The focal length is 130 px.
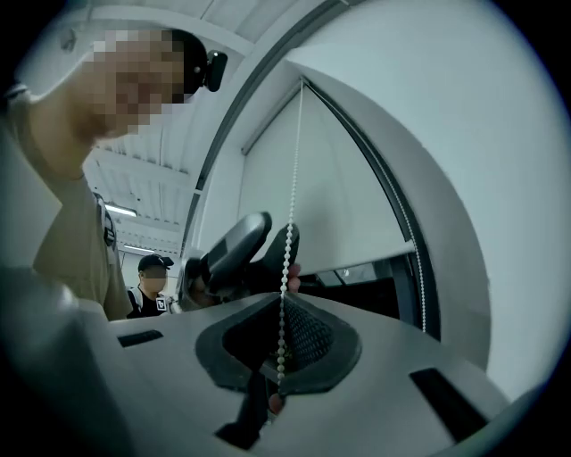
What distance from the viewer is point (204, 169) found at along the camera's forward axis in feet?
5.034

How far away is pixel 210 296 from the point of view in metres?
0.143

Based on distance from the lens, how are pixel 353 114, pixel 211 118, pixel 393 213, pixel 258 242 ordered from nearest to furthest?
1. pixel 258 242
2. pixel 393 213
3. pixel 353 114
4. pixel 211 118

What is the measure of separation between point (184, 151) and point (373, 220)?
1968 millimetres

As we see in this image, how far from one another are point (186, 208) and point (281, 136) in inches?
86.28

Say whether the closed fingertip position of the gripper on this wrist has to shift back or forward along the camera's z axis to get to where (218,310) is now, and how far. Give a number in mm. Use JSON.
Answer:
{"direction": "back", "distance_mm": 35}

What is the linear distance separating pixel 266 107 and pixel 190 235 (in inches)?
119.11

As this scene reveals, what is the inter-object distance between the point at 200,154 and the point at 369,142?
5.072 feet

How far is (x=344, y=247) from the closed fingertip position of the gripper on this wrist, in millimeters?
260

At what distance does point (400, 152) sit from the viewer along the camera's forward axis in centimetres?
23.1

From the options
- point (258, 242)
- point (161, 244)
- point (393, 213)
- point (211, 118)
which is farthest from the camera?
point (161, 244)

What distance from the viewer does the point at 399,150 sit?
0.232 m

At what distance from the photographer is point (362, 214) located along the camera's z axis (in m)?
0.293

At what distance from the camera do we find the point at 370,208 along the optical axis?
0.918ft

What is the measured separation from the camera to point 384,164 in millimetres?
262

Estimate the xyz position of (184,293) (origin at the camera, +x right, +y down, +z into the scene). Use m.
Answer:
(-0.117, 0.078, 0.131)

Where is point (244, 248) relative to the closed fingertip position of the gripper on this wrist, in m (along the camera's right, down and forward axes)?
(-0.026, -0.035, 0.009)

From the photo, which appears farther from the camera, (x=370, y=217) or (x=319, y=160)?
(x=319, y=160)

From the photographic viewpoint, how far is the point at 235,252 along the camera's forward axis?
0.382 ft

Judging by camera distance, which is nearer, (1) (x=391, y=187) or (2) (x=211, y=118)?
(1) (x=391, y=187)

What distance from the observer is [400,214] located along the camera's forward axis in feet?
0.745

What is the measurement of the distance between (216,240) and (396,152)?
814 mm

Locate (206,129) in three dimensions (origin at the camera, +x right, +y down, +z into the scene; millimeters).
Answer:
(-808, -1042, 1134)

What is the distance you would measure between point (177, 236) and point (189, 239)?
2.955 ft

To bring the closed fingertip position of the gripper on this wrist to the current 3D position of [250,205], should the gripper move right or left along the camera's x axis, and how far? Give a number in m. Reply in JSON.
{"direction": "left", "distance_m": 0.181}

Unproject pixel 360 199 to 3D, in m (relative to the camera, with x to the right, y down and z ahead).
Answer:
(0.193, -0.070, 0.302)

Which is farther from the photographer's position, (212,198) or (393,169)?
(212,198)
